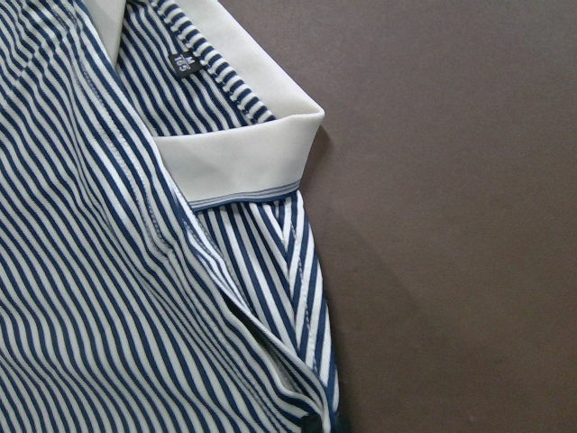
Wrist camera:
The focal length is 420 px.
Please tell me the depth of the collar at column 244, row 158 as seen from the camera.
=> 20.5 centimetres
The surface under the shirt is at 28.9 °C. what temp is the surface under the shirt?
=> The surface under the shirt is at 28.9 °C.
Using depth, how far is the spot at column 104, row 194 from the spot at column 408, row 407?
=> 17.2 centimetres
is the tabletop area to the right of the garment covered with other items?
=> No, it's bare.
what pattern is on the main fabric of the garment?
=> Navy and white stripes
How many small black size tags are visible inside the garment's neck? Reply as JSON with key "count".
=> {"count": 1}
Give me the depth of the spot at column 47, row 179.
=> 22.8 centimetres
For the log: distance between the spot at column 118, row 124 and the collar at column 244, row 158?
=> 6.7 centimetres
